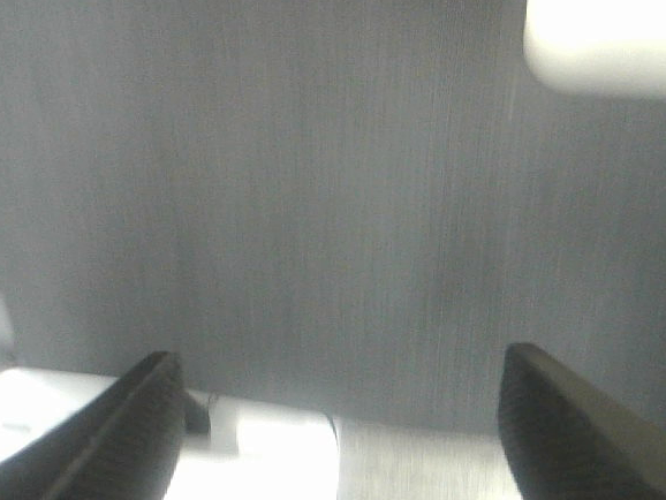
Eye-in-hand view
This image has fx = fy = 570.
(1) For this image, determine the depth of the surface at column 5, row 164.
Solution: 37.5 cm
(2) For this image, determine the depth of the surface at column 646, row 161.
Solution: 33.0 cm
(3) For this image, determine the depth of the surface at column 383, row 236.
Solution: 34.9 cm
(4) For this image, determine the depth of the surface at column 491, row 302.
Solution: 34.2 cm
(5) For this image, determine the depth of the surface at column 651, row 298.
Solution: 33.1 cm
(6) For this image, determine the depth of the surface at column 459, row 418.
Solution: 34.8 cm
